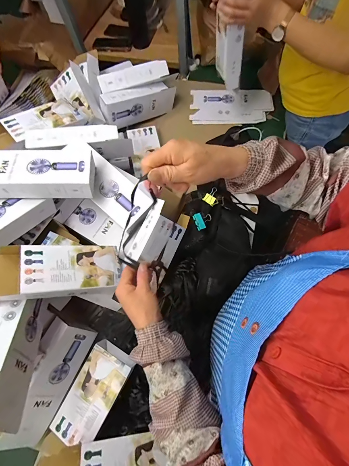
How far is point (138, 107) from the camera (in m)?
0.767
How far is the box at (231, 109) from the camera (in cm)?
85.2
